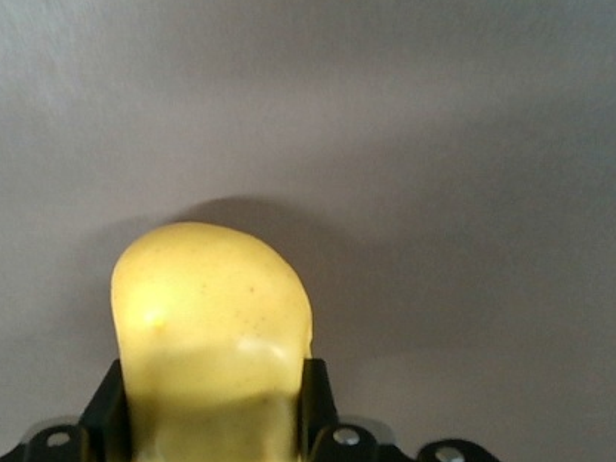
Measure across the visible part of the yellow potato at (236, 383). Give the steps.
Real span ≈ 4.6 cm
Edge pixels: (123, 383), (301, 383)
Span in the image = 301 − 123 = 178 px
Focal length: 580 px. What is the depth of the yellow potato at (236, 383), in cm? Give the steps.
Depth = focal length × real span / span in the image = 580 × 4.6 / 178 = 15.0 cm
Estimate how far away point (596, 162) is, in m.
0.167
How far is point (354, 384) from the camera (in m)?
0.193
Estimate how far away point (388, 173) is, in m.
0.170
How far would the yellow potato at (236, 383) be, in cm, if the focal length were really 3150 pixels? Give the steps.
Depth = focal length × real span / span in the image = 3150 × 4.6 / 178 = 81.4 cm
